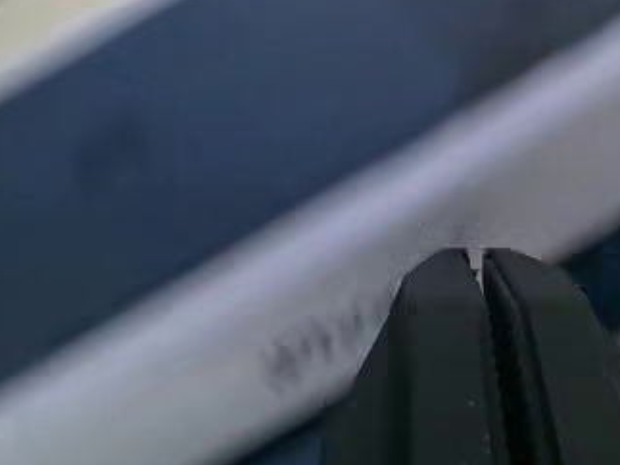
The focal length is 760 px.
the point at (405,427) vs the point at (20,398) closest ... the point at (405,427)
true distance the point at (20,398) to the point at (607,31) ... 0.089 metres
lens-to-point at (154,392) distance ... 0.098 metres
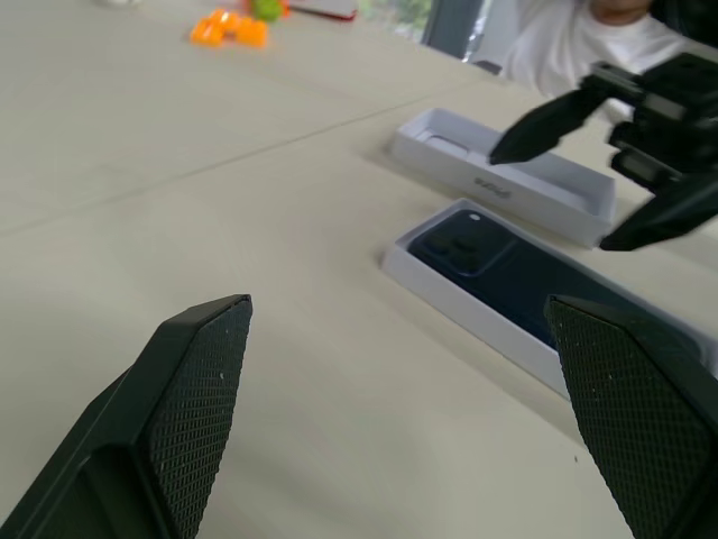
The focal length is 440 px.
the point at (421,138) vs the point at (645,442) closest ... the point at (645,442)
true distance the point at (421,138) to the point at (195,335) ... 0.362 metres
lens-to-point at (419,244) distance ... 0.253 metres
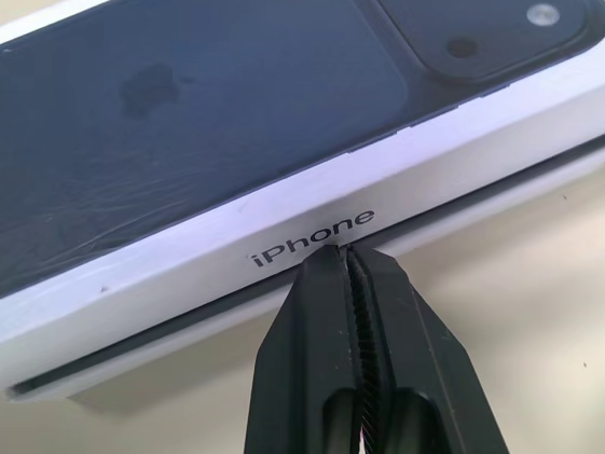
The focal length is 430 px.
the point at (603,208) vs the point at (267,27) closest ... the point at (267,27)
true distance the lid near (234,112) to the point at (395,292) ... 0.050 metres
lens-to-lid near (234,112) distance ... 0.091 metres
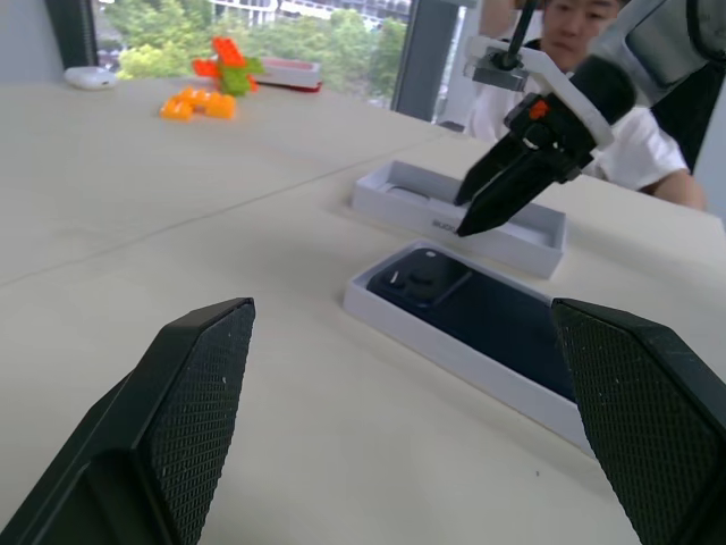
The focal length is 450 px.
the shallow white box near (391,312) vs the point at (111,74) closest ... the shallow white box near (391,312)
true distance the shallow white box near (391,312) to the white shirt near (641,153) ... 0.834 metres
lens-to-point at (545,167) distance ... 0.287 metres
